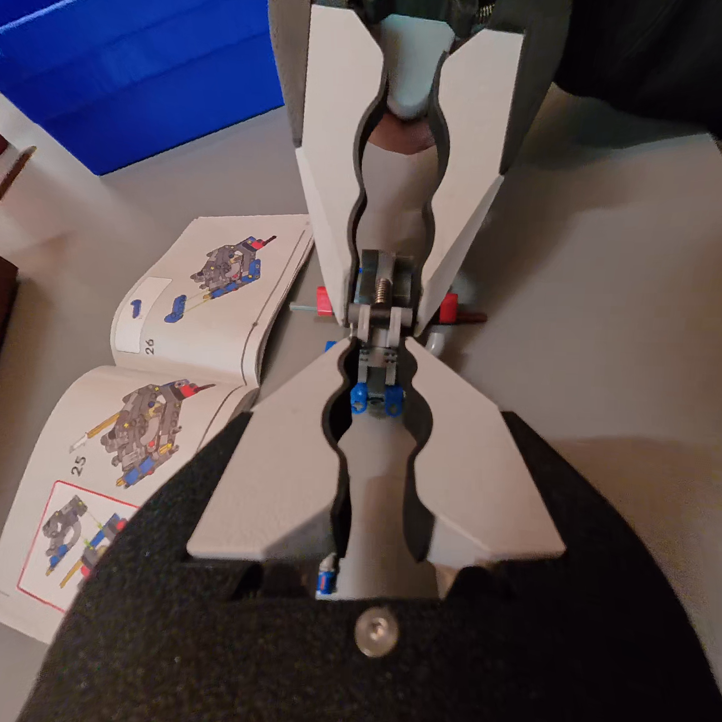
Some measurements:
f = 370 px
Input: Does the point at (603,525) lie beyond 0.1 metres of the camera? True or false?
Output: False
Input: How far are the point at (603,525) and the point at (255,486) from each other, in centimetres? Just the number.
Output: 6.8
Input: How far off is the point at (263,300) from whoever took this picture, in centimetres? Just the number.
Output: 22.2
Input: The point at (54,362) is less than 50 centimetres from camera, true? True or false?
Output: True
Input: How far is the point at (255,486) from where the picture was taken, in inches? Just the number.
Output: 3.0
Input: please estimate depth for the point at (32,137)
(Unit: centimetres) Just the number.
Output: 44.4
